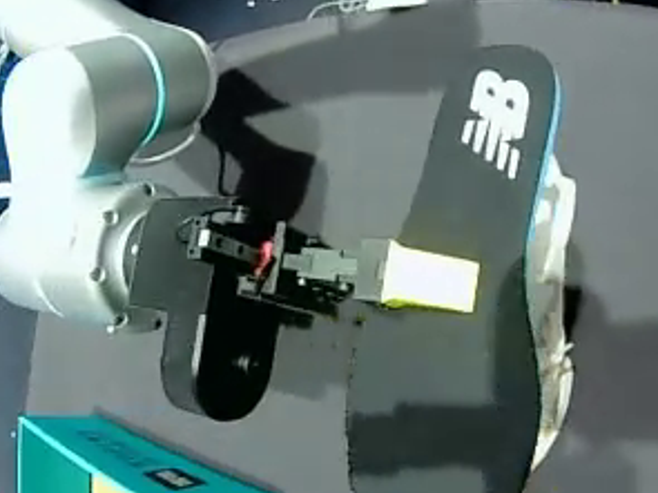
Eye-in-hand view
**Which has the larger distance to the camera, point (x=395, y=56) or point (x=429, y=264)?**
point (x=395, y=56)

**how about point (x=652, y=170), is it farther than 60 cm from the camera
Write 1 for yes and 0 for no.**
0

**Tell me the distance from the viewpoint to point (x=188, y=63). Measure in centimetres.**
approx. 34.4 cm

